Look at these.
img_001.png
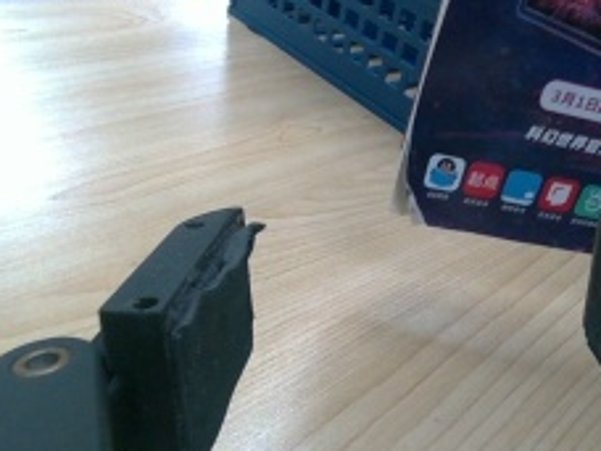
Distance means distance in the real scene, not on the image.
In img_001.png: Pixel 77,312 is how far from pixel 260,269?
Roughly 7.2 centimetres
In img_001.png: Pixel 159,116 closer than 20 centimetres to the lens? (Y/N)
N
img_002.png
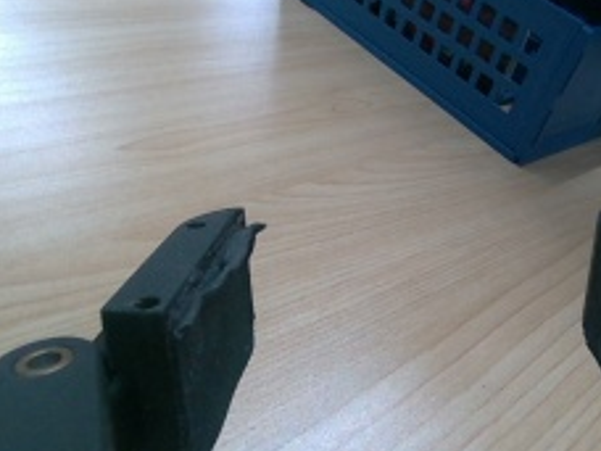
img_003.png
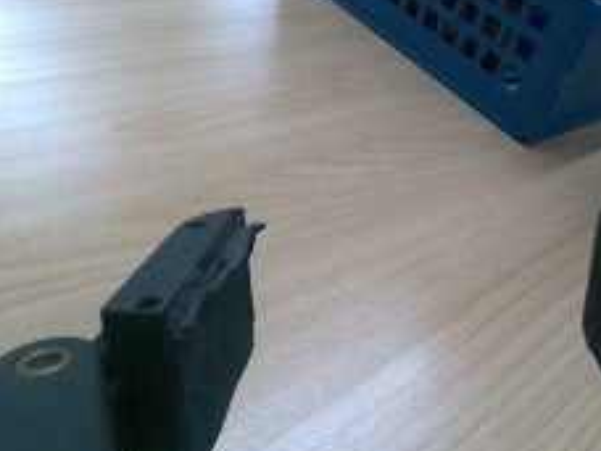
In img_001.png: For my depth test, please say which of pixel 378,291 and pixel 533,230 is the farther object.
Pixel 378,291
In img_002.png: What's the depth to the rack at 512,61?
Roughly 32.5 centimetres
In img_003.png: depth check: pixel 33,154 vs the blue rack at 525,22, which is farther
The blue rack at 525,22
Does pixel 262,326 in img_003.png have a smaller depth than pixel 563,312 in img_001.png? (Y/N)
Y
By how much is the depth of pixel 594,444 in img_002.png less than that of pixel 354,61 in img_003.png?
16.6 centimetres
